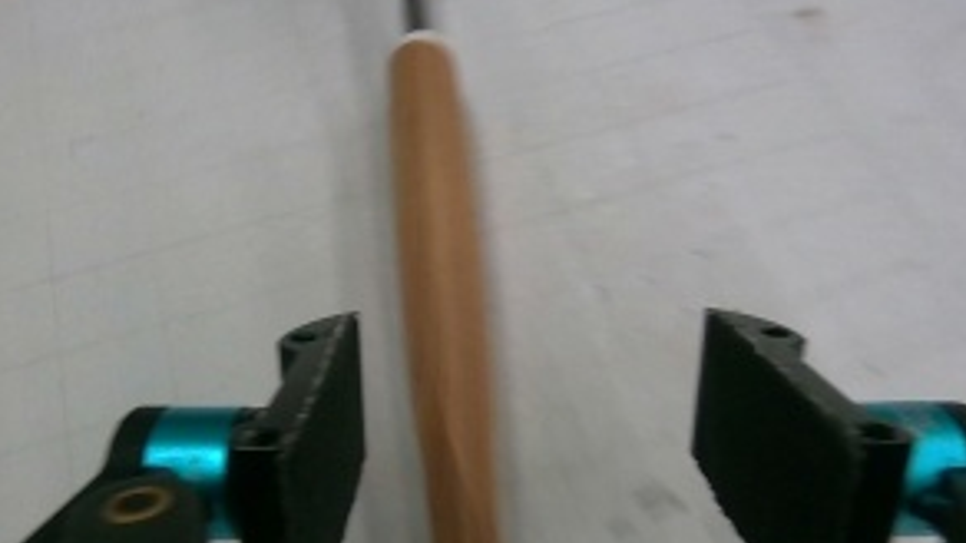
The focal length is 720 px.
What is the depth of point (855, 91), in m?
0.186
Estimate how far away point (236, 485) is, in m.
0.071
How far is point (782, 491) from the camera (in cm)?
8.3
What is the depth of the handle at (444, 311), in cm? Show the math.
Actual size ≈ 1.6 cm
Edges: (404, 315), (483, 309)
Size in the image = √((483 − 404)² + (315 − 309)²) = 79 px
Distance from the camera = focal length × actual size / size in the image = 720 × 1.6 / 79 = 14.6 cm
